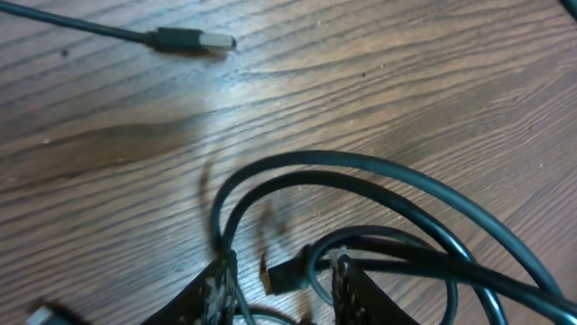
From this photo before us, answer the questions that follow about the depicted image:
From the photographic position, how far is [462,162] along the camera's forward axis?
21.3cm

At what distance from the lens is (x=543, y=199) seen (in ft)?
0.857

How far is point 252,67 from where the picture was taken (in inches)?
5.68

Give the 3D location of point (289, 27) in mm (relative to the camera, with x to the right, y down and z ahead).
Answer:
(0, -69, 148)

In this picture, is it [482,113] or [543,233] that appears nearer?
[482,113]

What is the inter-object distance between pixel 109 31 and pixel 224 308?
0.381ft

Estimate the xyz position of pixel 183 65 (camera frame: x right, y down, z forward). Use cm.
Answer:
(-4.8, -4.4, 13.2)

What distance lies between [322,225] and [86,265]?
0.120 metres

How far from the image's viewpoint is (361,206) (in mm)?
184

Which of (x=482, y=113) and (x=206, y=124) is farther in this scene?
(x=482, y=113)

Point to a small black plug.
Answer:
(287, 274)

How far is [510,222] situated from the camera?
0.248 m

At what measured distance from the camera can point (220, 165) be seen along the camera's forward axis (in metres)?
0.146

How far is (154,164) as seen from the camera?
13.4 centimetres

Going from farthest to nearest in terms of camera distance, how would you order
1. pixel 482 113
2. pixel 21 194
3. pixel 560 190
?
pixel 560 190, pixel 482 113, pixel 21 194

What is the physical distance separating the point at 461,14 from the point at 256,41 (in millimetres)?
142

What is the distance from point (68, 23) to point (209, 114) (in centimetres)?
6.3

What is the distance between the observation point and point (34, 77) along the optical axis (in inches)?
4.44
